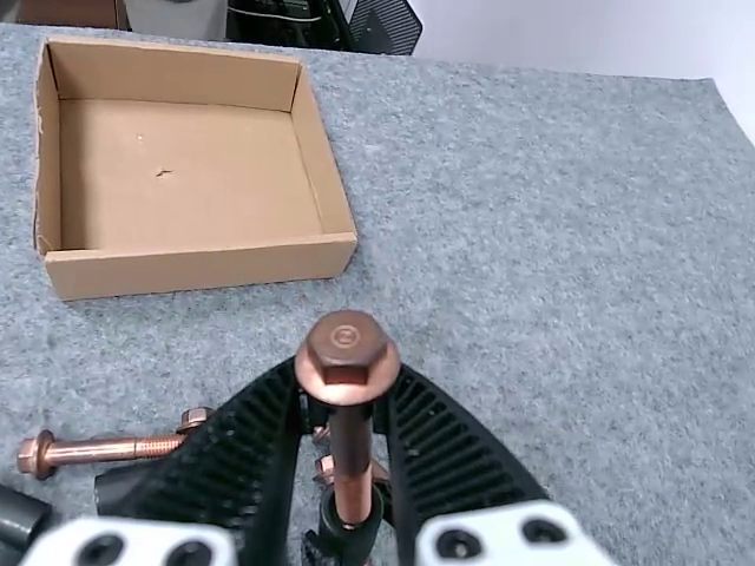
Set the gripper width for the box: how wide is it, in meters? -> ~0.164 m
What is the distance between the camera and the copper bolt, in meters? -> ~0.113 m
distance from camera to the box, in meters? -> ~0.360 m
